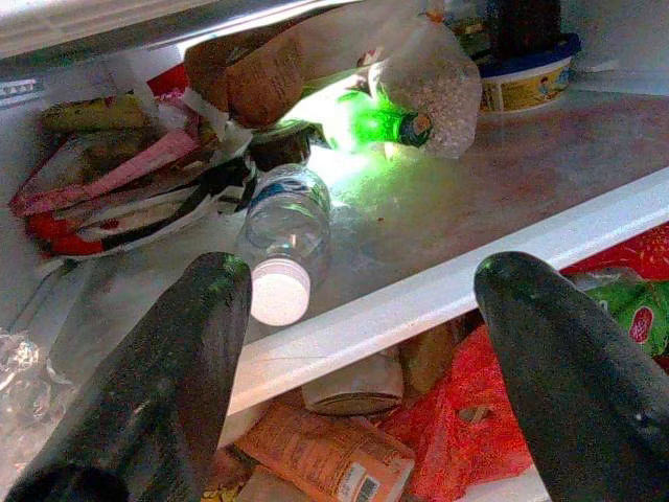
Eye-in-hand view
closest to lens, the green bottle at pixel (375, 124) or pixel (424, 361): Pixel (424, 361).
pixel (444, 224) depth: 27.8 cm.
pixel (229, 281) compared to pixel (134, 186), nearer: Pixel (229, 281).
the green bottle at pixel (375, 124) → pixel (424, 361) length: 22.2 cm.
